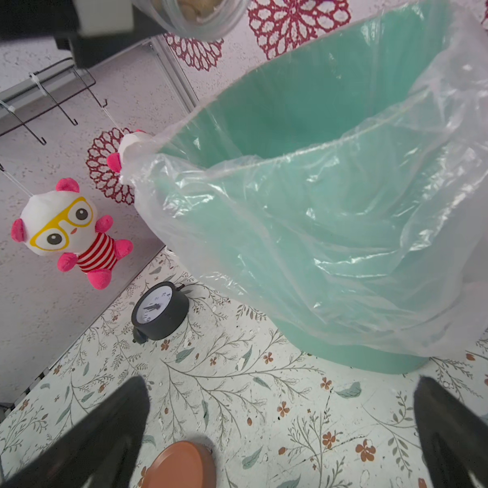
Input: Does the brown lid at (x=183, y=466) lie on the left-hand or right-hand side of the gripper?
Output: left
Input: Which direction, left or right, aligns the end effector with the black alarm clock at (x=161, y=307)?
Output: left
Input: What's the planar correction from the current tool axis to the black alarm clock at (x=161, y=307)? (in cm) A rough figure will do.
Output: left by 20 cm and down by 21 cm
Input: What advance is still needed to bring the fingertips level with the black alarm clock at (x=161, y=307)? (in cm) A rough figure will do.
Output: 30 cm
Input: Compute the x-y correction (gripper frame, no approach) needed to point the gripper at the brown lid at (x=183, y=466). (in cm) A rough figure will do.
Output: left by 11 cm and down by 24 cm
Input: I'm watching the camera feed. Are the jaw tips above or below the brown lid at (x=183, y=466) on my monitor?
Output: above
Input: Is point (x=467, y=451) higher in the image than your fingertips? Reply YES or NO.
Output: NO
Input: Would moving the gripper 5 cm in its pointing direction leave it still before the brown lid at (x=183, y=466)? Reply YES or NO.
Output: YES
